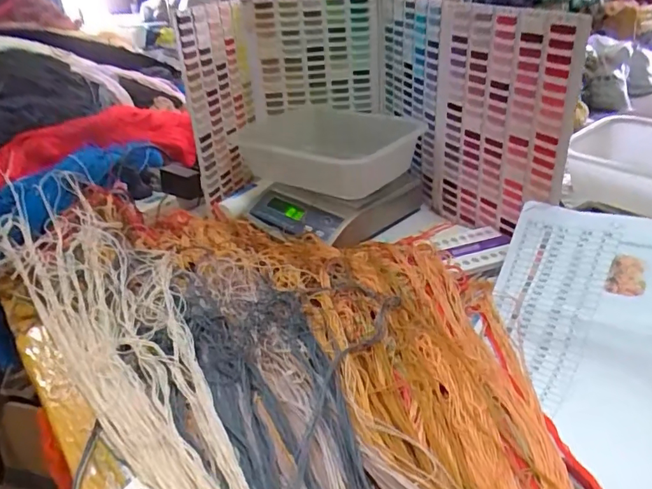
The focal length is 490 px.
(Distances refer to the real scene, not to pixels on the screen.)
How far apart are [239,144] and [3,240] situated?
352 mm

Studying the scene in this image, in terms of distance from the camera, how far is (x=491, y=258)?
2.062ft

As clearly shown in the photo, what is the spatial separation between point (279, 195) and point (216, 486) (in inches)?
18.96

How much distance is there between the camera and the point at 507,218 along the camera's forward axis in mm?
676

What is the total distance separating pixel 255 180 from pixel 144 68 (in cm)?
39.2

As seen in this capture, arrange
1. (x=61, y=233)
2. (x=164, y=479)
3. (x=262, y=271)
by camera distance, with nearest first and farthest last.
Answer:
(x=164, y=479) → (x=262, y=271) → (x=61, y=233)

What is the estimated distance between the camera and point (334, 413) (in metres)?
0.434

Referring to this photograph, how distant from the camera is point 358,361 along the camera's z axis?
1.602 ft

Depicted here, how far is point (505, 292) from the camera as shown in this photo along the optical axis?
56.1 centimetres

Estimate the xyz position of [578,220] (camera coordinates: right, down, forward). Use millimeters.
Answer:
(288, -27, 548)

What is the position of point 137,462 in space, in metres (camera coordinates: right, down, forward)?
(-0.160, 0.185, 0.430)

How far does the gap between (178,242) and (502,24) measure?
51.4cm

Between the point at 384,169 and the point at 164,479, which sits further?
the point at 384,169

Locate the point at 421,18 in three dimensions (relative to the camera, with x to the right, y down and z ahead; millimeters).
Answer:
(134, -315, 681)

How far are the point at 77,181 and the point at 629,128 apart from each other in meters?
0.792

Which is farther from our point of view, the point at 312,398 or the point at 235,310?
the point at 235,310

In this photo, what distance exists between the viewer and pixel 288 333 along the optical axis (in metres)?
0.515

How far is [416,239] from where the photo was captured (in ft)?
2.265

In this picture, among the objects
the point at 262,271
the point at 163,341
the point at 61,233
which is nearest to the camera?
the point at 163,341

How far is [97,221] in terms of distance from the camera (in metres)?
0.715

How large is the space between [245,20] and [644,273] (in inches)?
27.24

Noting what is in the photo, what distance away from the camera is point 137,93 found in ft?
3.435
